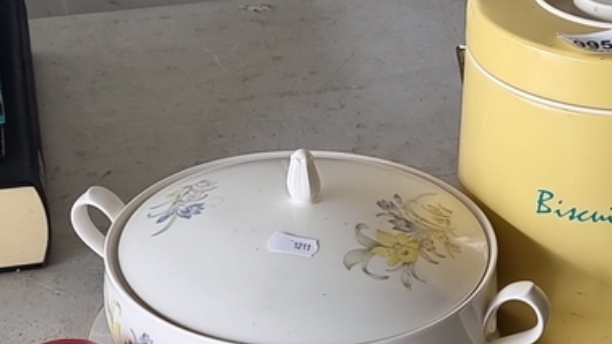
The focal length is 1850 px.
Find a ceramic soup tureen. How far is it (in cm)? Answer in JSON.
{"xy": [302, 289], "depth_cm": 103.2}
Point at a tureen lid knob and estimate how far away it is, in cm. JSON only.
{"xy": [302, 177], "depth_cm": 107.8}
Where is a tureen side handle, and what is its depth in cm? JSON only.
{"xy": [525, 335], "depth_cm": 108.9}
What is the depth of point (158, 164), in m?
1.401
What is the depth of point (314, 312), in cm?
102.4
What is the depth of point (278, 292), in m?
1.031
